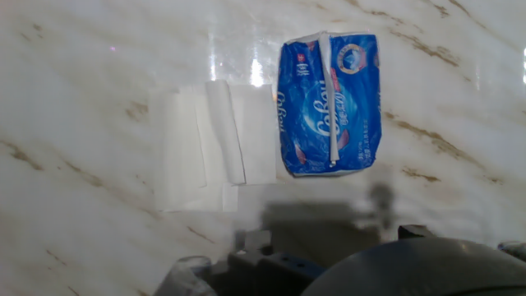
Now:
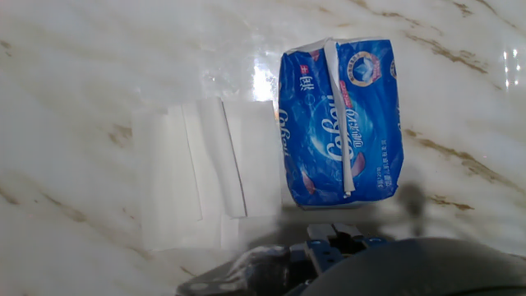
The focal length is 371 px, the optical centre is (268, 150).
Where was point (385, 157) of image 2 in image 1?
[365, 133]
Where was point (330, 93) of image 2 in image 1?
[322, 78]
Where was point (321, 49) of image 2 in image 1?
[316, 41]
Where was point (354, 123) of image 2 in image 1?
[341, 105]
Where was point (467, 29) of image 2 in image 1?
[442, 27]
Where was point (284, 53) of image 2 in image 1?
[285, 43]
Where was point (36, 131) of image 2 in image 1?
[61, 105]
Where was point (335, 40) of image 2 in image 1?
[329, 33]
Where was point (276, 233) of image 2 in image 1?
[271, 199]
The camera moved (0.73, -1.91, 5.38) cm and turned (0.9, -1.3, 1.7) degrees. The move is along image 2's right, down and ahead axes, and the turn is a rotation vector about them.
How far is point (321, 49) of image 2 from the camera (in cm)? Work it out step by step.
In image 1: (316, 41)
Lens distortion: small
Corrected for the turn = (316, 41) rotated by (-0.9, 1.3, -1.7) degrees = (321, 45)
Parallax in y = 45 - 49 = -4 px, too small to triangulate
Depth by eye ~ 33.2 cm
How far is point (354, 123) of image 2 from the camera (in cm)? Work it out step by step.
In image 1: (341, 105)
Lens distortion: small
Corrected for the turn = (341, 105) rotated by (-0.9, 1.3, -1.7) degrees = (348, 108)
Parallax in y = 108 - 123 = -15 px
Pixels from centre = 108 - 150 = -42 px
Depth = (focal length * move down - pixels from centre * move ahead) / parallax = (371 * (-1.91) - (-42) * 5.38) / (-15) = (-708.61 - (-225.96)) / (-15) = -482.65 / (-15) = 32.2 cm
